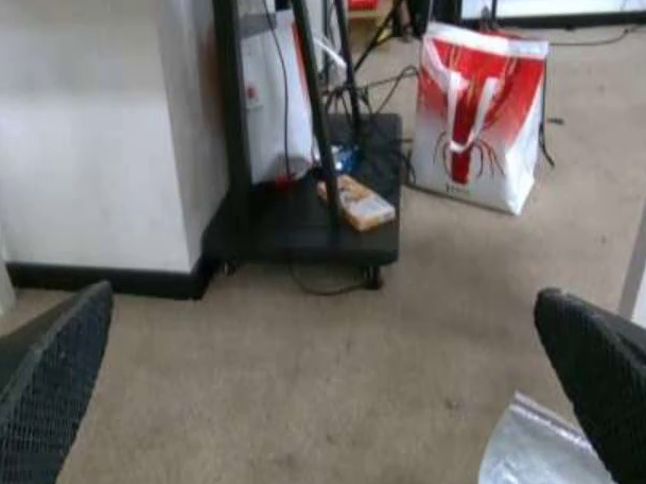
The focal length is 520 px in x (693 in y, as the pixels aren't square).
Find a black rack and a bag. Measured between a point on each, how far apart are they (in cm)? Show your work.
Black rack: pixel (263, 223), depth ≈ 112.6 cm
Bag: pixel (483, 80), depth ≈ 115.8 cm
Gap across the image ≈ 55.1 cm
Depth gap = 115.8 - 112.6 = 3.2 cm
Distance = √(gap across the image² + depth gap²) = √(55.1² + 3.2²) = 55.2 cm
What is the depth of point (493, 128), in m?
1.166
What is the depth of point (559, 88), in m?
1.873
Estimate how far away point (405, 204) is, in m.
1.302
